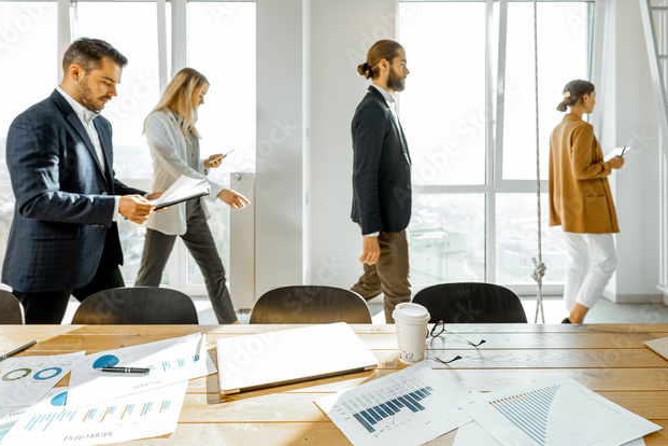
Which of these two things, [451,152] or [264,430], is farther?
[451,152]

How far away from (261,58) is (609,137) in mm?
2952

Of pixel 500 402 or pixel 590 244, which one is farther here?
pixel 590 244

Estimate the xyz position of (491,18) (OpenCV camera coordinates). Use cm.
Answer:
(132, -172, 381)

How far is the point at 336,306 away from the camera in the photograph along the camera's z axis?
1637 mm

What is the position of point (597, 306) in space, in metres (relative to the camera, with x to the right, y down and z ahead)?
(2.14, 0.66, 3.92)

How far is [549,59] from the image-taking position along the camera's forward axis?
3.87 m

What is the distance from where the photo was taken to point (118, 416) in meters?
0.93

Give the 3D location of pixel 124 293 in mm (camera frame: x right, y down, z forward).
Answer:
(-705, 229, 1612)

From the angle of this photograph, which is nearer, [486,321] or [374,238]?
[486,321]

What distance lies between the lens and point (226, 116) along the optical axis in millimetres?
3833

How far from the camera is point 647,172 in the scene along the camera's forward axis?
152 inches

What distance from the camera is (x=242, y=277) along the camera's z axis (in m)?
3.41

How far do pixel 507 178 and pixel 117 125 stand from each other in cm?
328

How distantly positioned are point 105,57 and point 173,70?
201cm

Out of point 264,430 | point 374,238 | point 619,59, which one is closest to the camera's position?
point 264,430

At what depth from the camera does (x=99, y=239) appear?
1950 mm

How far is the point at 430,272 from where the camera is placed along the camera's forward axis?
4.16 meters

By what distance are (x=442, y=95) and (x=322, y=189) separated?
1.29 m

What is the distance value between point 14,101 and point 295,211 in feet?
8.95

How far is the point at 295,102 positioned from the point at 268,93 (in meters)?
0.18

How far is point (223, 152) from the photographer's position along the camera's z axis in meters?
3.87

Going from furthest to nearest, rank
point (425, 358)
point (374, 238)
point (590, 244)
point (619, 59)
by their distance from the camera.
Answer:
point (619, 59), point (590, 244), point (374, 238), point (425, 358)
